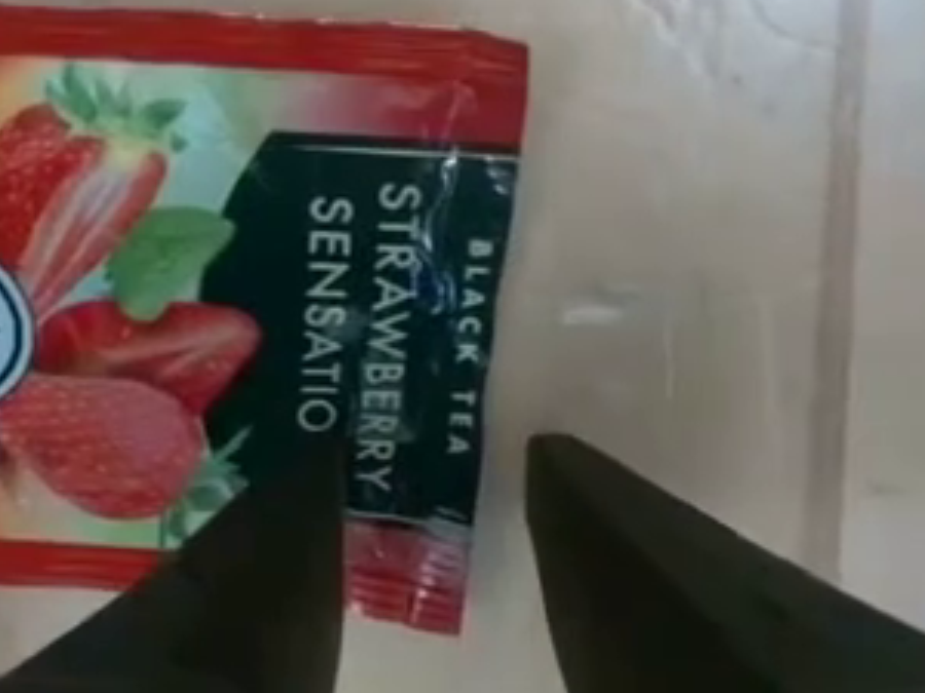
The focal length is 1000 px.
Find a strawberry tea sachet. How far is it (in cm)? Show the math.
Location: (152, 214)
Edges: (86, 582), (134, 15)
Size in pixels = sqrt((134 - 86)^2 + (582 - 15)^2) = 569 px
Actual size: about 5.1 cm
Distance = focal length * actual size / size in pixels = 1000 * 5.1 / 569 = 9.0 cm
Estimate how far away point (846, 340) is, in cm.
9.2
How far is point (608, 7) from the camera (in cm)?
8.6
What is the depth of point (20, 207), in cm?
8.3
